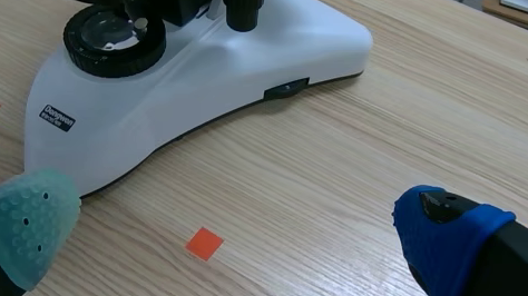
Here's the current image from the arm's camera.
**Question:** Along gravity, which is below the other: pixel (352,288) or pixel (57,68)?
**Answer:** Pixel (352,288)

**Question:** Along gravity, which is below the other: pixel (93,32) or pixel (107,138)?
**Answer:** Pixel (107,138)

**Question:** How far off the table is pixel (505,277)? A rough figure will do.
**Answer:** 20 cm

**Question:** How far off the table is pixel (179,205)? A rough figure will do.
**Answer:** 0 cm

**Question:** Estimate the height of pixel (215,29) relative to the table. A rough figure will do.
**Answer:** 7 cm

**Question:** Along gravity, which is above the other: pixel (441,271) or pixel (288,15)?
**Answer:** Pixel (441,271)

